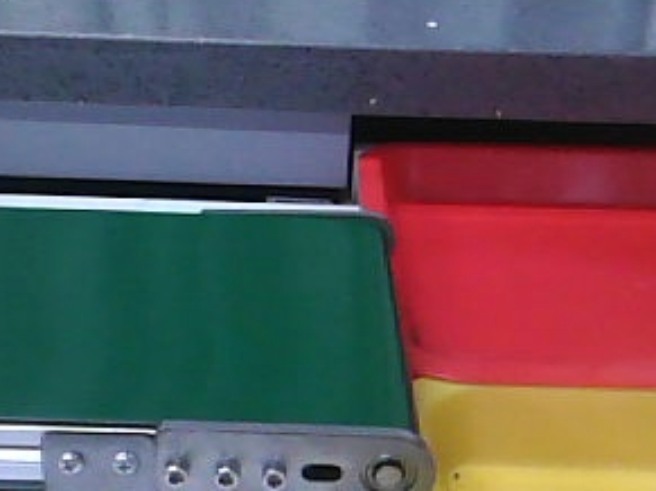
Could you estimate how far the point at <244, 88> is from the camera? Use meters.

Around 0.602 meters.

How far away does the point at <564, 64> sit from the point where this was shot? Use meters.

0.593 meters from the camera.

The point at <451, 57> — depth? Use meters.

The depth is 0.592 meters.

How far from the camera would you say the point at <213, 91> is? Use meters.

Approximately 0.603 meters.

